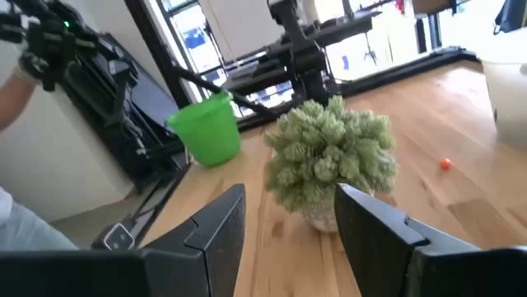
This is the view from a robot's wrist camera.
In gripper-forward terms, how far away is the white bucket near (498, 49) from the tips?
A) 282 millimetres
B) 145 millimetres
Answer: A)
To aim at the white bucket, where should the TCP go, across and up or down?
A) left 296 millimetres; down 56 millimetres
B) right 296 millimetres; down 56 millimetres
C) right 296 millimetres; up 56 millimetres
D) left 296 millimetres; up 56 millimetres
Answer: C)
